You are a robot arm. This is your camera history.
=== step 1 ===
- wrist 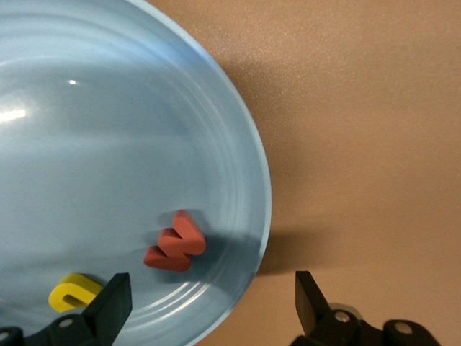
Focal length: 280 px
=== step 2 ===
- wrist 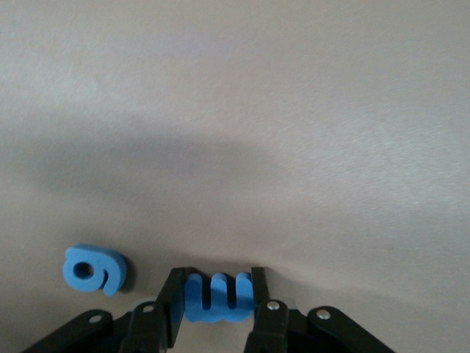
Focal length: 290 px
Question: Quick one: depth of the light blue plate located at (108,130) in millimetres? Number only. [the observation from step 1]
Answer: 135

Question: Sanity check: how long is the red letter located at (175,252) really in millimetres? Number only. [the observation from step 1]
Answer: 33

